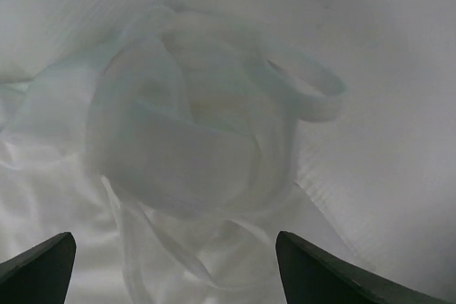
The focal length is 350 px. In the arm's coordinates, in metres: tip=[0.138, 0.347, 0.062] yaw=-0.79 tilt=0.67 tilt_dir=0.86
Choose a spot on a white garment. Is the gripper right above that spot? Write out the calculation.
White garment: pixel (16, 187)
Spot straight below the gripper: (180, 215)
Error right in the picture ≈ -0.091 m
Error up in the picture ≈ 0.016 m
Picture right, in the arm's axes = (cos(yaw), sin(yaw)) = (cos(-0.79), sin(-0.79)) = (0.704, -0.710)
Picture up, in the arm's axes = (-sin(yaw), cos(yaw)) = (0.710, 0.704)
Move = error right · picture right + error up · picture up = -0.091 · (0.704, -0.710) + 0.016 · (0.710, 0.704) = (-0.053, 0.076) m
Goal = tip + move = (0.138, 0.347) + (-0.053, 0.076) = (0.085, 0.423) m
Length of the move = √((-0.053)² + 0.076²) = 0.093 m
Lined up (within 0.02 m)? 0.093 ≥ 0.02, so no
